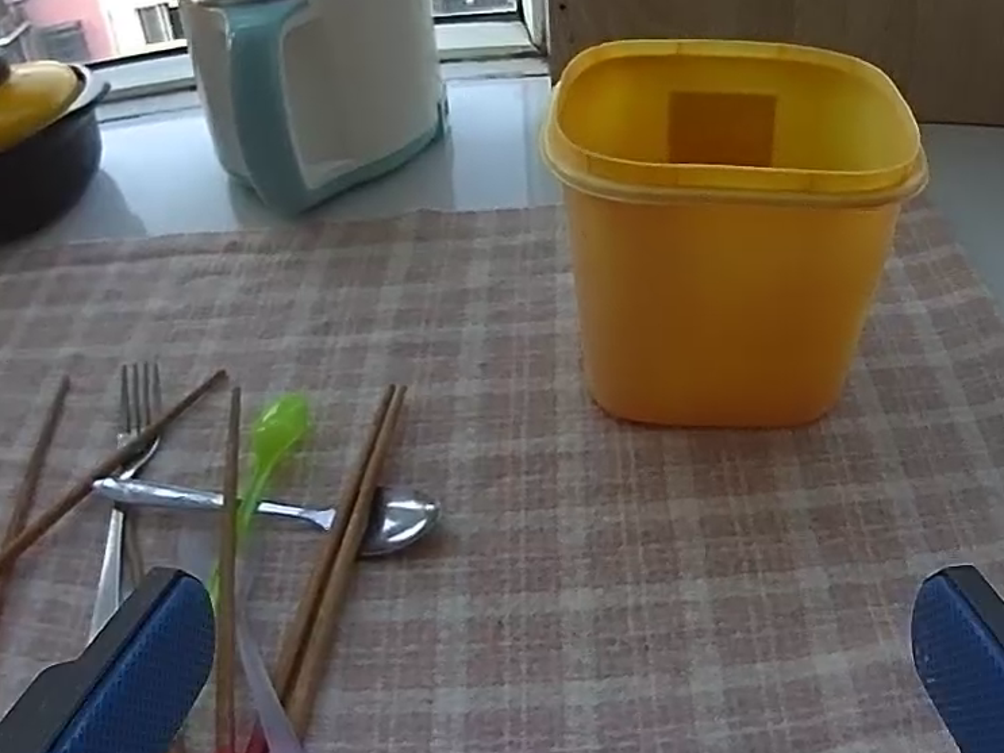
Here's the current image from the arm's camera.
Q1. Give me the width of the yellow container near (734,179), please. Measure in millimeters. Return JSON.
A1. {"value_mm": 121}

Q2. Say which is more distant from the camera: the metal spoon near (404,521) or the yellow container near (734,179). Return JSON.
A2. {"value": "metal spoon"}

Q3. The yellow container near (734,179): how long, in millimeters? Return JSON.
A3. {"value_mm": 172}

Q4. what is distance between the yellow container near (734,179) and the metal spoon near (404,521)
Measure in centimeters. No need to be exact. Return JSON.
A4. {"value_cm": 19}

